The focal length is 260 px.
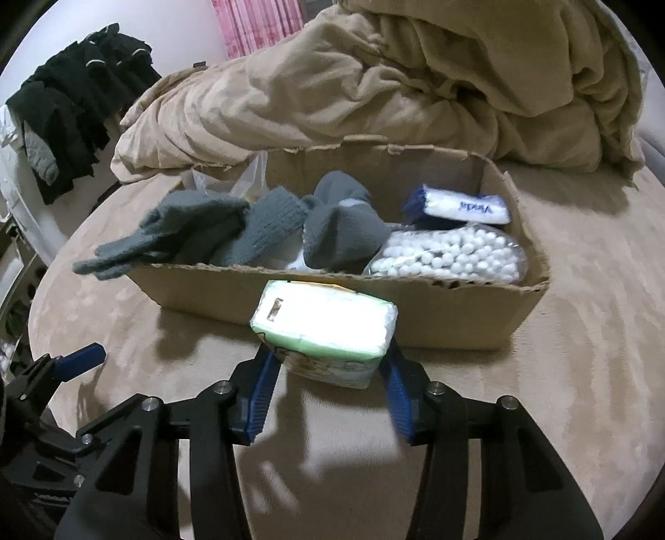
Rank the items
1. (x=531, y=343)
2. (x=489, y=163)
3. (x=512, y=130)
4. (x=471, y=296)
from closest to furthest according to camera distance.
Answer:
(x=471, y=296), (x=531, y=343), (x=489, y=163), (x=512, y=130)

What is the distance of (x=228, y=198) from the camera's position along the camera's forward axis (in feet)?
0.434

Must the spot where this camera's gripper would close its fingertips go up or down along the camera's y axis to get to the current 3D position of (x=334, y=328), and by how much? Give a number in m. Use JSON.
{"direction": "up", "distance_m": 0.018}

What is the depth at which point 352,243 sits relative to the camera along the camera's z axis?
0.351ft

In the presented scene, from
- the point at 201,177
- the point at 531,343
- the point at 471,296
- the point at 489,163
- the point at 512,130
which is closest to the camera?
the point at 471,296

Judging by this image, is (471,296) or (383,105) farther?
(383,105)

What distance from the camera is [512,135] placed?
22.8cm

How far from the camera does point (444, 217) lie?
0.390 ft

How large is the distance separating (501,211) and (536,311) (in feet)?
0.252

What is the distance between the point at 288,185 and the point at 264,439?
0.617 ft

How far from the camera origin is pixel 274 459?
0.107 metres

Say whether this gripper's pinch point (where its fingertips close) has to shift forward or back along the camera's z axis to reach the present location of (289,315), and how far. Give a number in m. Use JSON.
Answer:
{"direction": "back", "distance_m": 0.040}

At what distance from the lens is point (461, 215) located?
0.384 feet

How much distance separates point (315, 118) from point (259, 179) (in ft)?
0.522

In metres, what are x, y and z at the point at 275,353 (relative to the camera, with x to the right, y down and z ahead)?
(-0.021, 0.032, 0.097)

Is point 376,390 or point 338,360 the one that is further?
point 376,390

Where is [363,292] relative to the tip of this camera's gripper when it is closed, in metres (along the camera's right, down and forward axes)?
(0.012, -0.029, -0.033)

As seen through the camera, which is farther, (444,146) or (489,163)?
(444,146)

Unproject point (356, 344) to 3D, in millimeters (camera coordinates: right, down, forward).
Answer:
(9, 24, 82)

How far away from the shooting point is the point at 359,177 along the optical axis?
18.8cm

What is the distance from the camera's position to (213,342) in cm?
16.0

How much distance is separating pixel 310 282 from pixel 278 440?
0.090m

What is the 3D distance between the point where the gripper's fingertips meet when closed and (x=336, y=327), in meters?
0.047

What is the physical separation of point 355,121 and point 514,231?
0.231m

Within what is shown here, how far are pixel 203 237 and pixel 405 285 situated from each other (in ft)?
0.357

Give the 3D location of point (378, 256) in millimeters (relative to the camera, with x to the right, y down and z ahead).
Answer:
(22, -7, 113)

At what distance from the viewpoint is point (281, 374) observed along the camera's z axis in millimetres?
141
